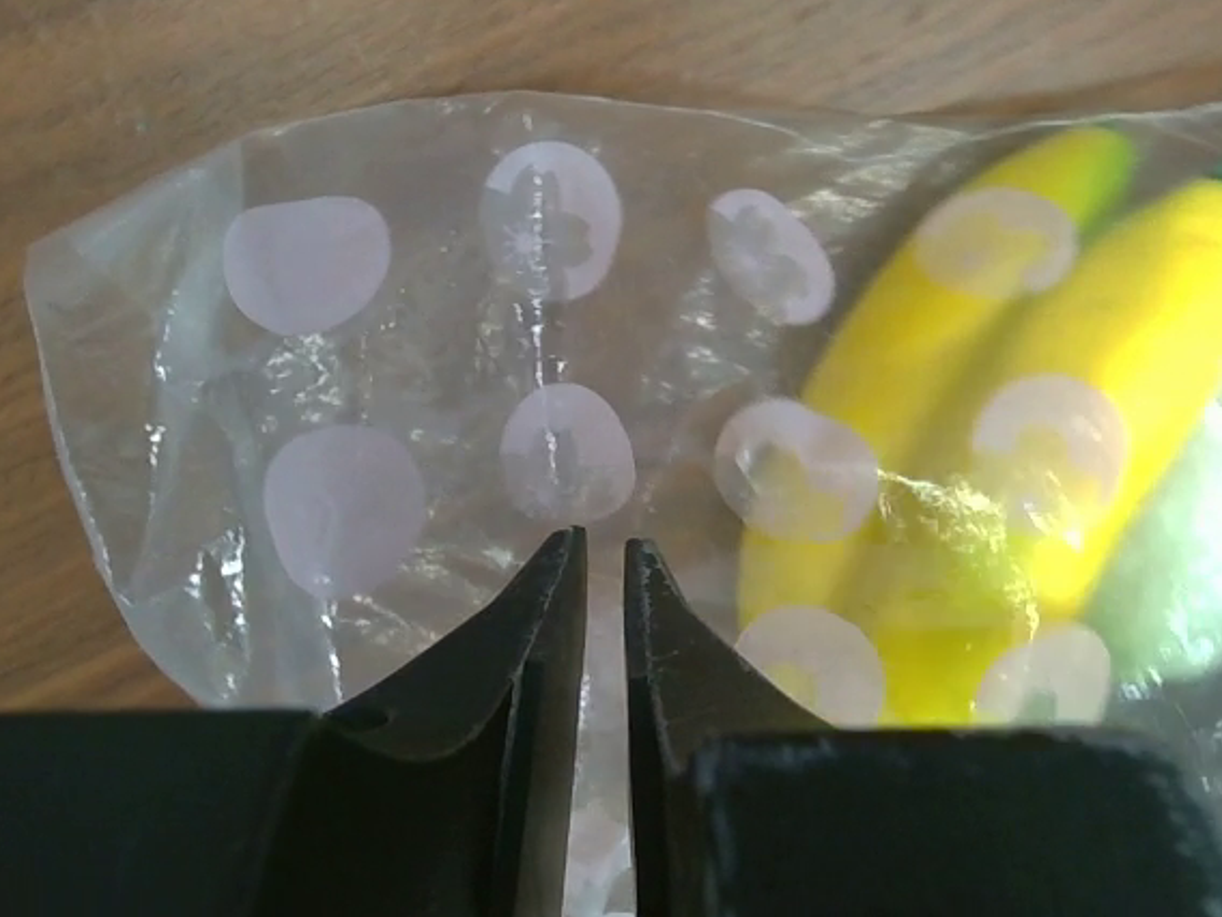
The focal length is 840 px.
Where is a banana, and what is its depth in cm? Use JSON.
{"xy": [1020, 494], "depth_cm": 15.8}
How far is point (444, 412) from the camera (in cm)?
19.2
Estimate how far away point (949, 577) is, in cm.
16.5
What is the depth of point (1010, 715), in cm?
16.4
